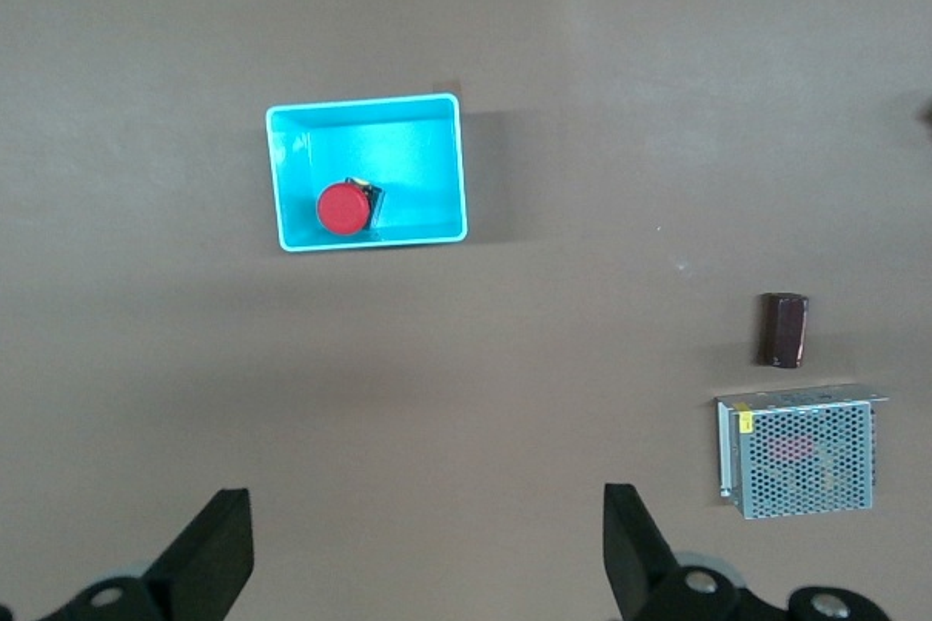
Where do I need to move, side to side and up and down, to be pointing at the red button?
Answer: 8.3cm to the left, then 8.7cm up
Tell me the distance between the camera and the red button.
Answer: around 44.0cm
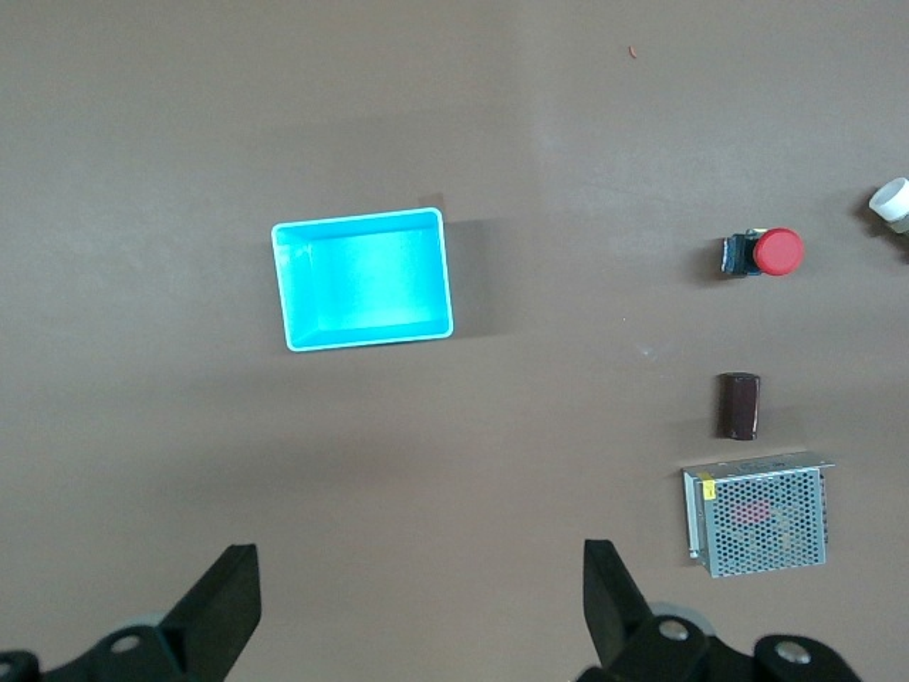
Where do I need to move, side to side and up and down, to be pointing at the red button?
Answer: 26.8cm to the right, then 11.7cm up
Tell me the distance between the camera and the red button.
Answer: around 44.3cm
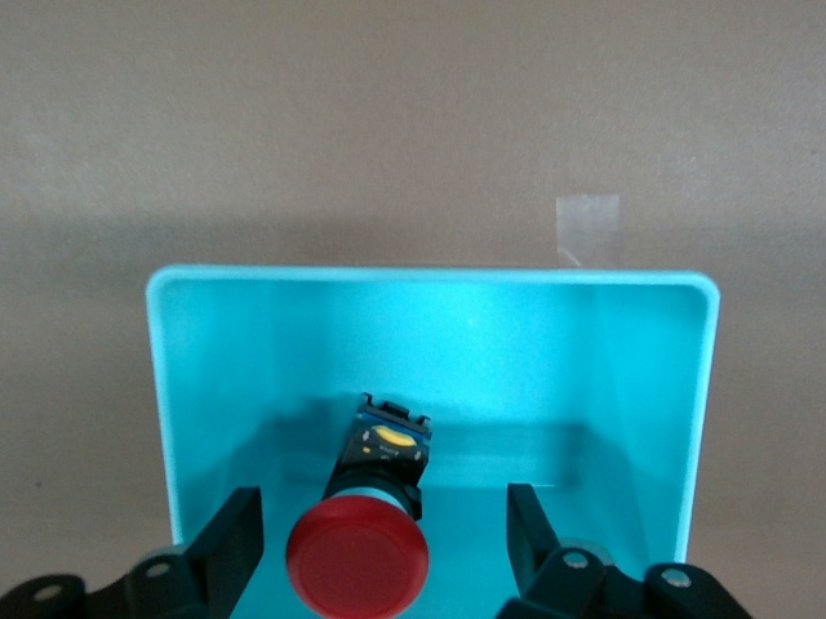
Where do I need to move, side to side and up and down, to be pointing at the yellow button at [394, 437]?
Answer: 0.3cm to the right, then 2.2cm up
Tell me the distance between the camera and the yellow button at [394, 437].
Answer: around 16.4cm
